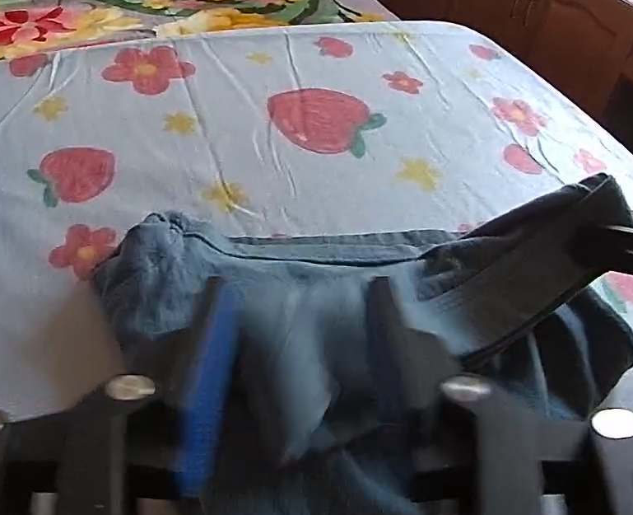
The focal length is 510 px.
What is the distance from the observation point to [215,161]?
27.4cm

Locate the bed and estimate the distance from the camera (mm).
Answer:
[295, 78], 348 mm

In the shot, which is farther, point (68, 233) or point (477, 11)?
point (477, 11)

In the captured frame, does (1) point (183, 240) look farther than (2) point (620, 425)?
Yes

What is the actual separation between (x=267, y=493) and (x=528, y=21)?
4.973ft

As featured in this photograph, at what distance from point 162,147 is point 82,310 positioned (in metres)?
0.114

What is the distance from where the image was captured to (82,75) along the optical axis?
309 millimetres

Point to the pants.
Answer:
[312, 358]

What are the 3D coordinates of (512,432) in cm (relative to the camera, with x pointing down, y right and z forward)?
(2.8, 3.0, 7.1)

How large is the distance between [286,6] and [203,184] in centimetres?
102.2

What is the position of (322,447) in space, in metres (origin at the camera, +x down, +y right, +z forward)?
(0.062, 0.002, 0.157)

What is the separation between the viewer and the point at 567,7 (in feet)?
3.794

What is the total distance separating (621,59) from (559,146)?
101.7 cm

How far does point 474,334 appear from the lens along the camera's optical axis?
17.2 cm

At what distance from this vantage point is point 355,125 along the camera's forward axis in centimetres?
32.1

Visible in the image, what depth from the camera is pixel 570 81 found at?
1251 millimetres

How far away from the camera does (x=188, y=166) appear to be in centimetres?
26.8

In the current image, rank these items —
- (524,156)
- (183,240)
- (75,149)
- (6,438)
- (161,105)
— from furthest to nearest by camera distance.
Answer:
(524,156) > (161,105) > (75,149) > (183,240) > (6,438)

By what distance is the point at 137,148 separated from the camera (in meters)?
0.270
